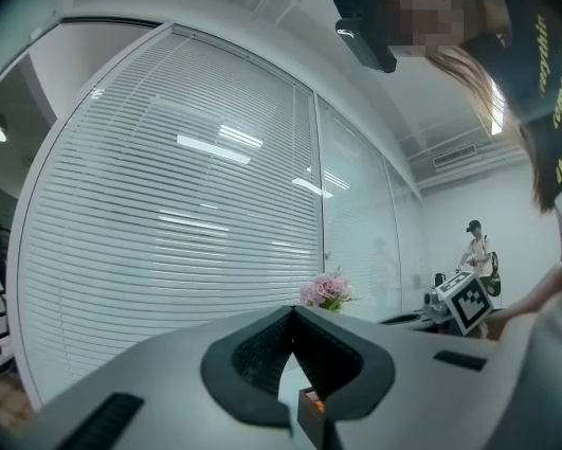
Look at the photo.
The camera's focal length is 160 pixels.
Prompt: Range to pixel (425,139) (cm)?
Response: 208.3 cm

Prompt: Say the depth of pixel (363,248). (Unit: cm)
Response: 89.9 cm

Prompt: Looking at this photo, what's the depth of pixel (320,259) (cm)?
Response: 70.1 cm

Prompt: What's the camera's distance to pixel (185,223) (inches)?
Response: 17.5 in

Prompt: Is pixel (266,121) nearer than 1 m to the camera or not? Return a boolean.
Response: True

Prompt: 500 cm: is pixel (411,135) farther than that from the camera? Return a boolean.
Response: False

